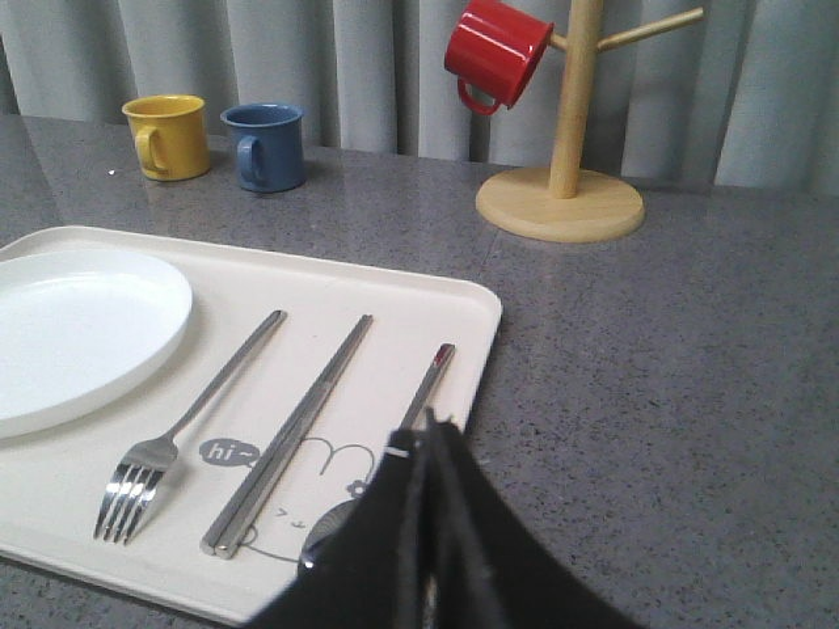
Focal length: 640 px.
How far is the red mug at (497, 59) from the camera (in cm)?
50.5
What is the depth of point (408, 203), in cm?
59.1
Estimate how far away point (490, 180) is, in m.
0.609
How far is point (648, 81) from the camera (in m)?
0.605
